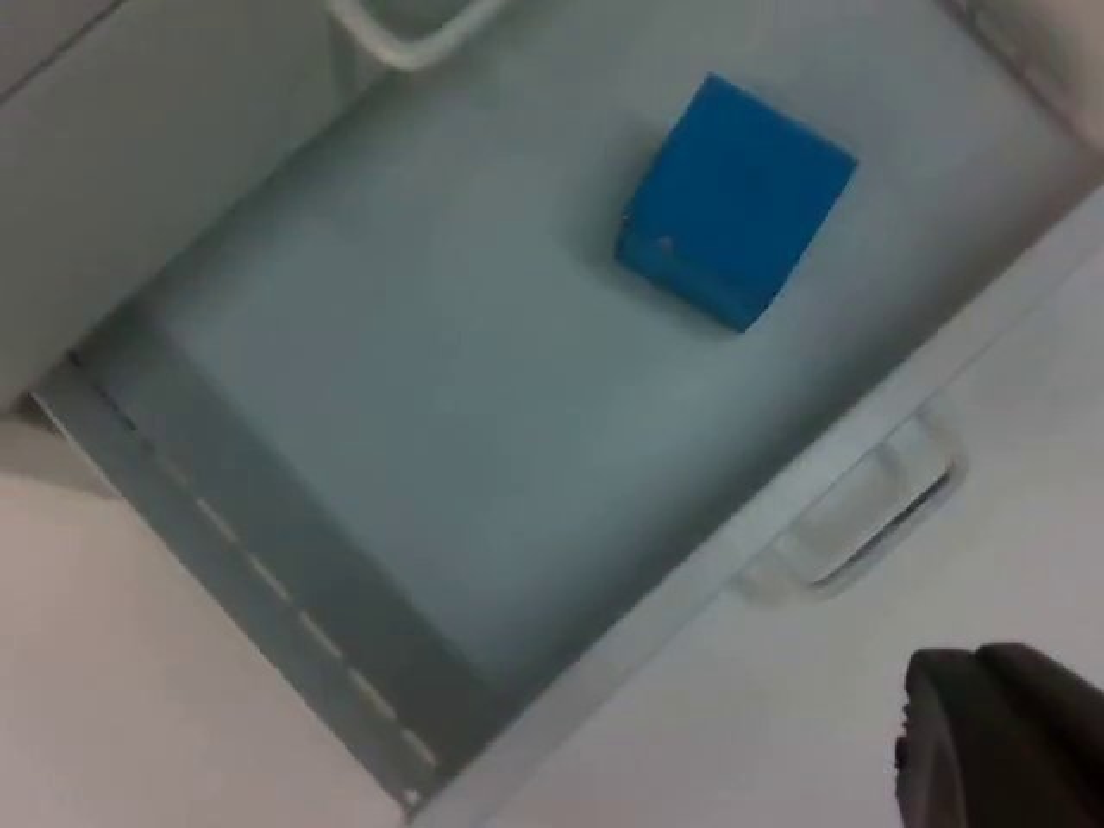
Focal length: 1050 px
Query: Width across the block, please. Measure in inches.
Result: 2.0 in
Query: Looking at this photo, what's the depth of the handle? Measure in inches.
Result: 13.3 in
